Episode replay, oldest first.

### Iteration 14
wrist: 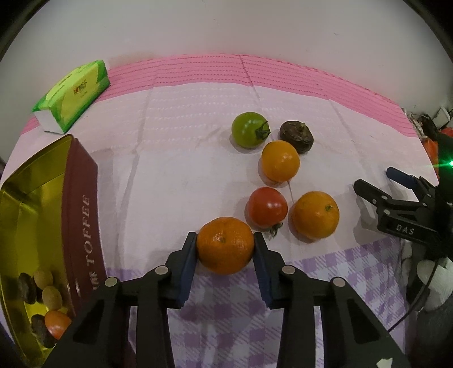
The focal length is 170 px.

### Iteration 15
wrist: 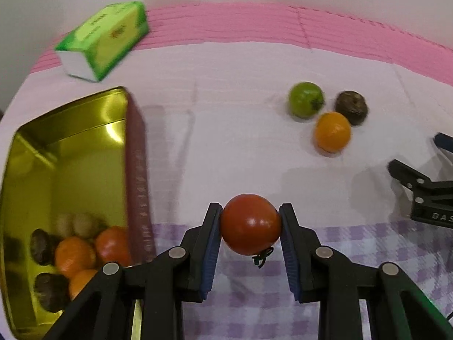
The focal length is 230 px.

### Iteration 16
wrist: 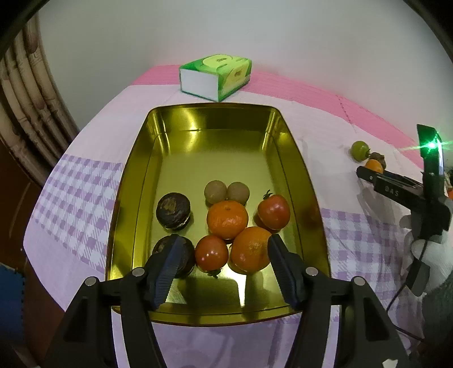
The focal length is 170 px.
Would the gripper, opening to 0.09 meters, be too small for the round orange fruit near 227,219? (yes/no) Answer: no
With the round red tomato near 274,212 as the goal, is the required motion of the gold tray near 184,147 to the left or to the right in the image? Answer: right
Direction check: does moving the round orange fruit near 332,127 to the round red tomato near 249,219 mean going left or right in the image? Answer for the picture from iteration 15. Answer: left
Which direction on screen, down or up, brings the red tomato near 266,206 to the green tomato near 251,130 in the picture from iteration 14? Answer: up
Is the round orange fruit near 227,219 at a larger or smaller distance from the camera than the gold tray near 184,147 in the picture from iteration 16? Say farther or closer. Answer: closer
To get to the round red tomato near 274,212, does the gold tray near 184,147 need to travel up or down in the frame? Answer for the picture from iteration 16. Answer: down
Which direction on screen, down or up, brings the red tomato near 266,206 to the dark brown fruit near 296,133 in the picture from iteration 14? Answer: up
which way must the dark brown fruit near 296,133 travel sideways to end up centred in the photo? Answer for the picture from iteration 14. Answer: left
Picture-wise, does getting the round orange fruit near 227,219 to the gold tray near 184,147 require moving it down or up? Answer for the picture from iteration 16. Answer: up
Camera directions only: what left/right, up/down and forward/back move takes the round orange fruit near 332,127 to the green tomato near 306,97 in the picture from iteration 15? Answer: 0.020 meters left, 0.030 meters up, 0.016 meters forward
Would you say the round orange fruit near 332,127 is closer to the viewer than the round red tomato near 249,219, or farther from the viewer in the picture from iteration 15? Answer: farther
